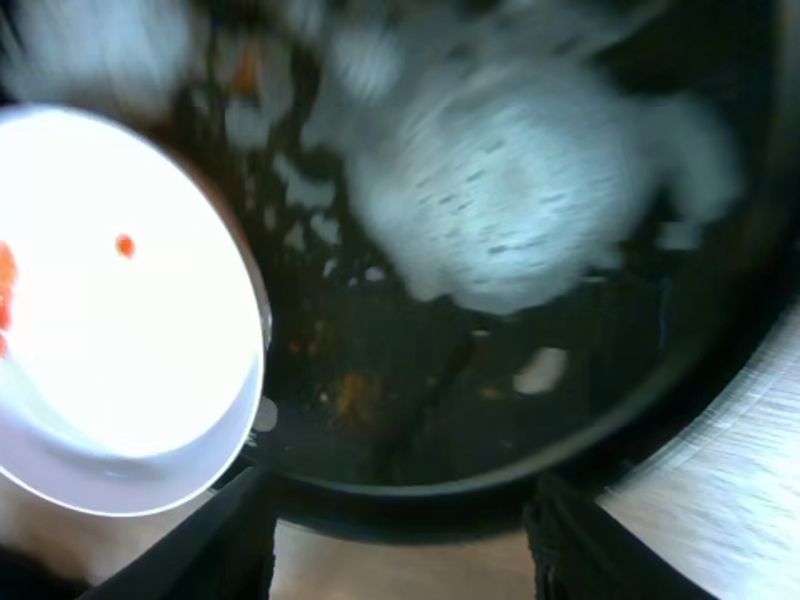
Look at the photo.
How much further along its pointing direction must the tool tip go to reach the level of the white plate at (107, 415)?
Approximately 16.1 cm.
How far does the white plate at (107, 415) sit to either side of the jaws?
15.6 cm left, approximately.
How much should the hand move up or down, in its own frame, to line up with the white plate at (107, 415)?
It's 10.4 cm down in the gripper's frame.
